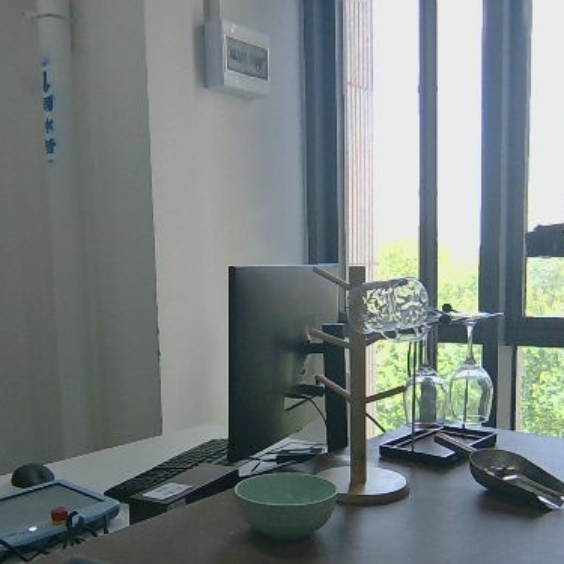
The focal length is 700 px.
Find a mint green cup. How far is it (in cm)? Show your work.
Location: (286, 507)
Opposite edges: (239, 506), (334, 506)
Size in the image = 334 − 239 = 95 px
Real size ≈ 11.8 cm
Depth = focal length × real size ÷ size in the image = 700 × 11.8 ÷ 95 = 86.9 cm
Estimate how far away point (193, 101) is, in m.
2.69
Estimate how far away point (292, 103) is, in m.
3.21
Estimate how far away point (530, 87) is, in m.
2.69
